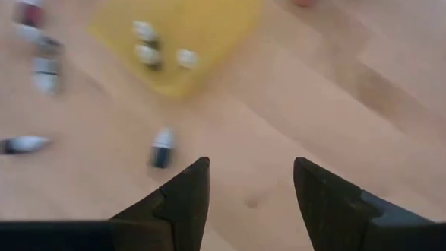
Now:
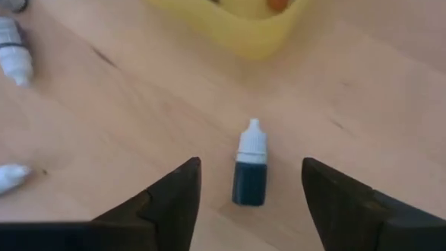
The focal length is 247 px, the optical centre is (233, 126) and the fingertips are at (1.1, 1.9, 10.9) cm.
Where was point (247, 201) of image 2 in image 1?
[157, 165]
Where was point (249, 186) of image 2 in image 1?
[159, 158]
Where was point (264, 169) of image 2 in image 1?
[166, 151]
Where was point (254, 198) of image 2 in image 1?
[160, 164]
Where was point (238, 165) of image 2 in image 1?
[154, 148]
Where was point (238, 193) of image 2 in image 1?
[153, 161]
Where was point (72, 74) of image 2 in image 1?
[80, 93]
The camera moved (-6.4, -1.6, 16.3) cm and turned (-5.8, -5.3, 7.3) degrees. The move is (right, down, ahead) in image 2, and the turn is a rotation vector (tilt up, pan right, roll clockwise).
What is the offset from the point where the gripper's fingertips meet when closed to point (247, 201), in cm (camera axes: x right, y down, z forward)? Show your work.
Match in image 1: (157, 165)
Lens distortion: small
With the camera's turn undone = (157, 165) rotated by (5.8, 5.3, -7.3) degrees = (186, 147)
Parallax in x = 186 - 247 = -61 px
Pixels from centre = 186 - 233 = -47 px
Depth = (focal length · move right - pixels from centre · move ahead) / parallax = (247 · (-6.4) - (-47) · 16.3) / (-61) = (-1580.8 - (-766.1)) / (-61) = -814.7 / (-61) = 13.4 cm
Right of the camera = (x - centre x) · depth / focal length = (247 - 233) · 13.4 / 247 = 0.8 cm
Down from the camera = (y - centre y) · depth / focal length = (201 - 126) · 13.4 / 247 = 4.1 cm
Offset = (right, down, depth) - fingertips = (0.8, 4.1, 13.4) - (1.1, 1.9, 10.9) = (-0.3, 2.2, 2.5) cm
Is that point where the fingertips would close? no
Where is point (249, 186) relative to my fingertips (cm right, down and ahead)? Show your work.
Match in image 1: (159, 158)
Lens distortion: small
With the camera's turn undone = (159, 158) rotated by (5.8, 5.3, -7.3) degrees = (187, 140)
Parallax in x = 187 - 249 = -62 px
Pixels from centre = 187 - 233 = -46 px
Depth = (focal length · move right - pixels from centre · move ahead) / parallax = (247 · (-6.4) - (-46) · 16.3) / (-62) = (-1580.8 - (-749.8)) / (-62) = -831 / (-62) = 13.4 cm
Right of the camera = (x - centre x) · depth / focal length = (249 - 233) · 13.4 / 247 = 0.9 cm
Down from the camera = (y - centre y) · depth / focal length = (186 - 126) · 13.4 / 247 = 3.3 cm
Offset = (right, down, depth) - fingertips = (0.9, 3.3, 13.4) - (1.1, 1.9, 10.9) = (-0.2, 1.4, 2.5) cm
Is that point where the fingertips would close? no
